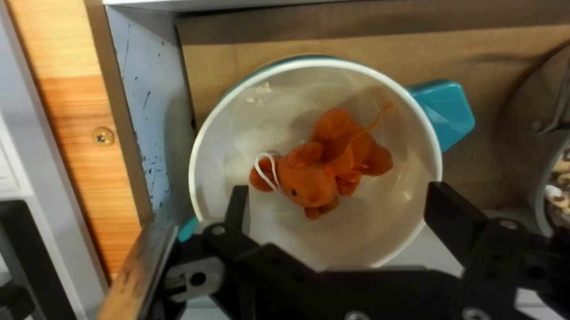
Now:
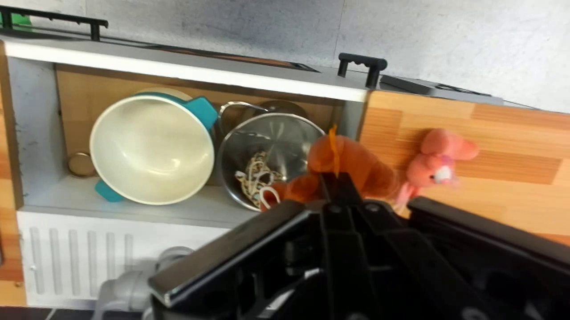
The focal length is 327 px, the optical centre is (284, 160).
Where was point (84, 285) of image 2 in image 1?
out of view
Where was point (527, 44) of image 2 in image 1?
out of view
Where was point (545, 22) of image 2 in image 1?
out of view
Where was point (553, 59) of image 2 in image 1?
out of view
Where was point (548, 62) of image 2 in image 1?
out of view
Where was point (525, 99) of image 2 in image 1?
out of view
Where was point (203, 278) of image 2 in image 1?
on the gripper
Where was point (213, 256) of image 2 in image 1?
on the gripper
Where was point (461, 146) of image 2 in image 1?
out of view
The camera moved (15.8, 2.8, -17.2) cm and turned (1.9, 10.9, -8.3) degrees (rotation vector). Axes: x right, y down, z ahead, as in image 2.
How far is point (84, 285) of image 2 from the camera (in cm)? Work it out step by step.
Match in image 1: out of view, so can't triangulate
Estimated depth ~ 35.1 cm
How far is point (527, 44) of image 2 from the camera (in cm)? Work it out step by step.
Match in image 1: out of view, so can't triangulate
Estimated depth ~ 89.0 cm
